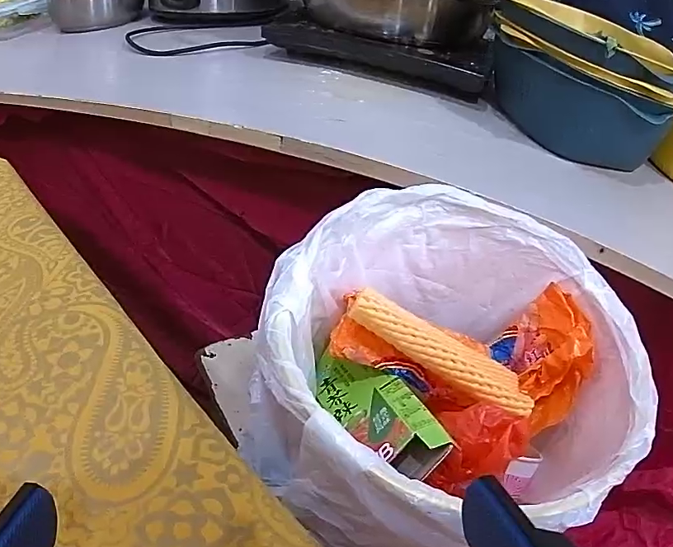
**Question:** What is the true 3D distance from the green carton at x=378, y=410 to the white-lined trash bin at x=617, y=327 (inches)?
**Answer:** 7.0 inches

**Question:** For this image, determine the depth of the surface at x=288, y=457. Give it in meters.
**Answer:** 0.260 meters

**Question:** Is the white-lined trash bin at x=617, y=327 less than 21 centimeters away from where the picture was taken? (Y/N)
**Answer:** N

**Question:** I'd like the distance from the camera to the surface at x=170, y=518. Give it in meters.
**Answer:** 0.193 meters

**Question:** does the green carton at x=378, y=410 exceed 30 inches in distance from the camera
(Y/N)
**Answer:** N

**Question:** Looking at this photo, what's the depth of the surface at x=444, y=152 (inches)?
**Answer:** 17.2 inches

